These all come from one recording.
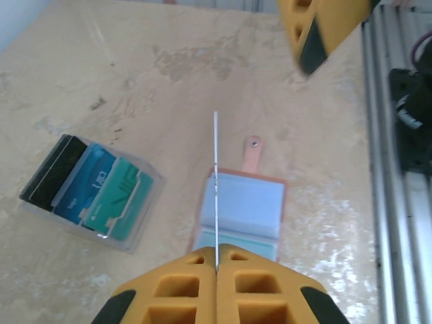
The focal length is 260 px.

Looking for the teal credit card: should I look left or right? Left
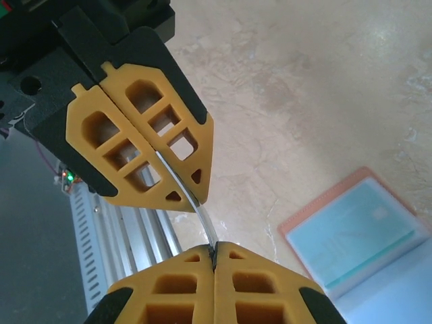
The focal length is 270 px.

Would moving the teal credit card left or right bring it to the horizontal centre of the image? Left
